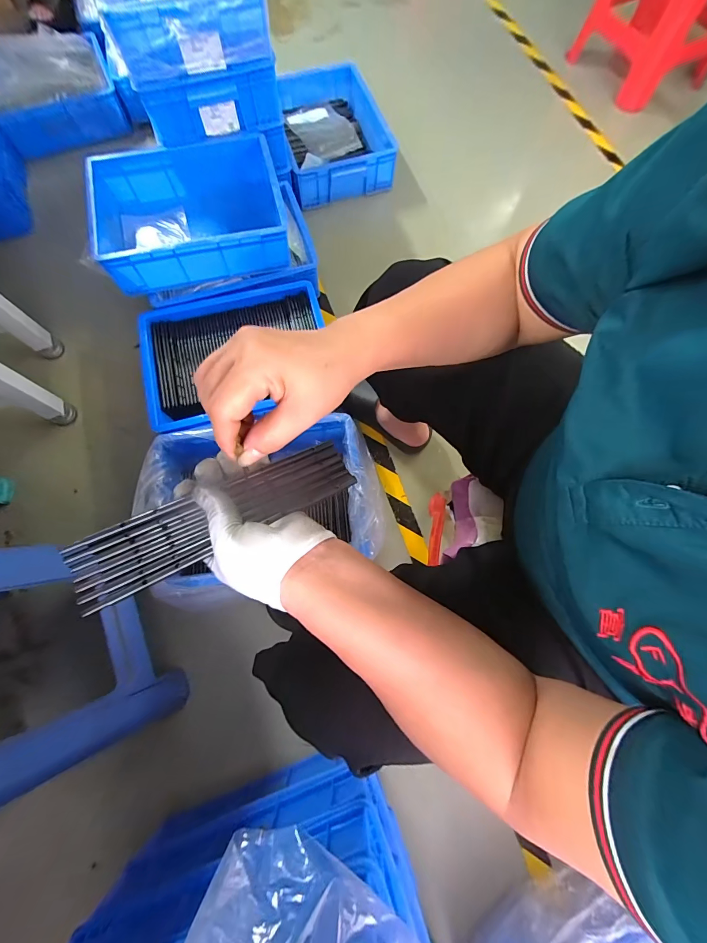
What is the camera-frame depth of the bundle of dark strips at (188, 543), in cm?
28.7
